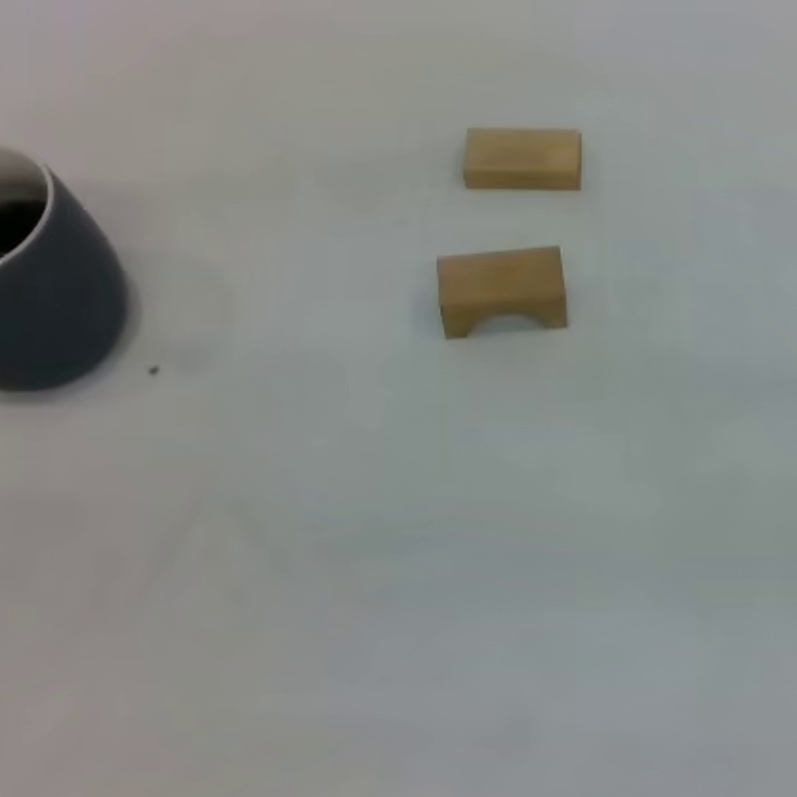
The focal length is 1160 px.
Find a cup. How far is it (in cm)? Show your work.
Pixel: (42, 286)
Edge pixels: (47, 166), (47, 389)
Span in pixels = 389 − 166 = 223 px
True span ≈ 10.8 cm
Distance = focal length × true span ÷ span in pixels = 1160 × 10.8 ÷ 223 = 56.2 cm
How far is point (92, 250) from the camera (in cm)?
54.6
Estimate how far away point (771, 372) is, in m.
0.566
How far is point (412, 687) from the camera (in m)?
0.492
